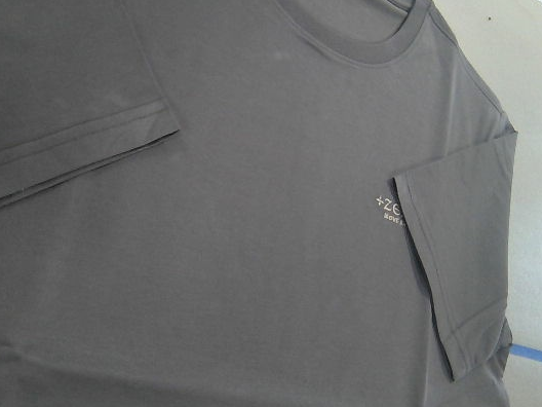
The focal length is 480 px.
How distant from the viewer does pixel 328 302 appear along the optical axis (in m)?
0.335

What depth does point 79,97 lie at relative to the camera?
26.0 cm

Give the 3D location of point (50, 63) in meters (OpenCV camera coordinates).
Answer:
(-0.119, -0.076, 0.254)

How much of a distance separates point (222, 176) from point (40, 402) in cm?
16.0

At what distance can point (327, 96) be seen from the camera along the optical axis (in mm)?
363

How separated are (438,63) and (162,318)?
0.339 meters

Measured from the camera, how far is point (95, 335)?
247mm

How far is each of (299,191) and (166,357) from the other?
5.57 inches

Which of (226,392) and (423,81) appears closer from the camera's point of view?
(226,392)

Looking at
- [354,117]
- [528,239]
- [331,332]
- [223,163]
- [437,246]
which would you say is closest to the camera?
[223,163]

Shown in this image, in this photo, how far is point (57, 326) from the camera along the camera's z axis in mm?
237

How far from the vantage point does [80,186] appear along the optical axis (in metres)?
0.254

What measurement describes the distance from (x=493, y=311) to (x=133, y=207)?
33.9cm

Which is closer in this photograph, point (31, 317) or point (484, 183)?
point (31, 317)

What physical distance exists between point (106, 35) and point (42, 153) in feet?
0.264

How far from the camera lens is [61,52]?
0.847 ft

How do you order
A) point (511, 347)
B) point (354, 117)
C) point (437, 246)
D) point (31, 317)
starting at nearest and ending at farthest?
point (31, 317)
point (354, 117)
point (437, 246)
point (511, 347)

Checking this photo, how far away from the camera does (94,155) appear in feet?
0.851

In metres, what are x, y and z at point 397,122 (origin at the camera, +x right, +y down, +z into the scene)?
(0.105, -0.067, 0.402)

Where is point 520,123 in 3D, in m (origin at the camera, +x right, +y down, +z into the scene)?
(0.261, -0.083, 0.511)

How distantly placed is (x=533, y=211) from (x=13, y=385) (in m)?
0.488

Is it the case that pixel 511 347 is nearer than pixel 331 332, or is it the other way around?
pixel 331 332

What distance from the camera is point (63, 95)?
255mm
